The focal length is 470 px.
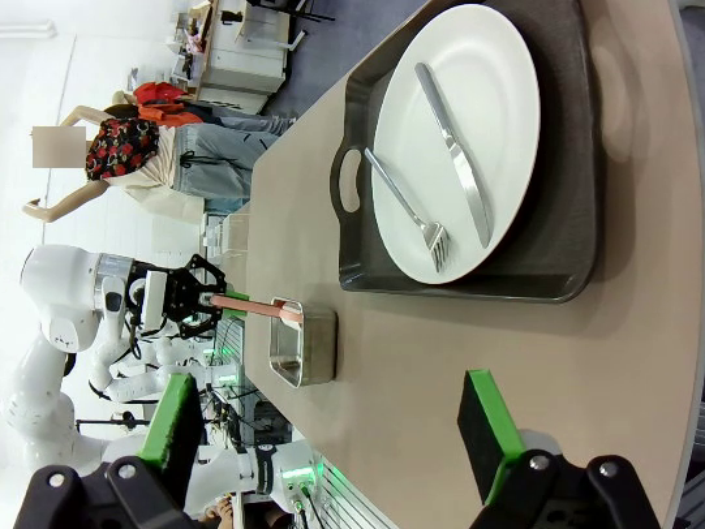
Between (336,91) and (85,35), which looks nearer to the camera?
(336,91)

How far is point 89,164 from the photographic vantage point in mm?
1686

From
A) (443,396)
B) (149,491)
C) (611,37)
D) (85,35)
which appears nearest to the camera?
(149,491)

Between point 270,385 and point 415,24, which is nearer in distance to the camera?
point 415,24

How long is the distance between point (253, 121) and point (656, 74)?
4203 millimetres

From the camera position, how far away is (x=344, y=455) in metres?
0.625

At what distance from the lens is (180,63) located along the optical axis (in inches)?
160.63

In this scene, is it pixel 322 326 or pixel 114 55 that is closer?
pixel 322 326

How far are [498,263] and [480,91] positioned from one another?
0.494 ft

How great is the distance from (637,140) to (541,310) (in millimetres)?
142

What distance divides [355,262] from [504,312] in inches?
10.52

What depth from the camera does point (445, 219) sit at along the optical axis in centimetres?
42.6

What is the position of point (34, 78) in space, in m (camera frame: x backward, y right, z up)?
(-3.612, -3.092, 1.806)

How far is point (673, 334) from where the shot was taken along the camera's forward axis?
8.89 inches

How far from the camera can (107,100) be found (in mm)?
3961

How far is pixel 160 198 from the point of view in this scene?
3.196 metres

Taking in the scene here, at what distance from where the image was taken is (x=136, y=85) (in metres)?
4.062

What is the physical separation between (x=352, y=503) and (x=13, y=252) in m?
4.313

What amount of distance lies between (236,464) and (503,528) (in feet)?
3.587

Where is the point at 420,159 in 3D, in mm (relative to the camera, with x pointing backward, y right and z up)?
(-468, 69, 106)

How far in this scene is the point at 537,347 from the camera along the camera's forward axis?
1.081 feet

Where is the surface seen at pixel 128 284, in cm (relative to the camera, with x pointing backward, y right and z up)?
(-60.2, -30.9, -2.9)

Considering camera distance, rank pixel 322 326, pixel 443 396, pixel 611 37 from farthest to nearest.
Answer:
pixel 322 326, pixel 443 396, pixel 611 37
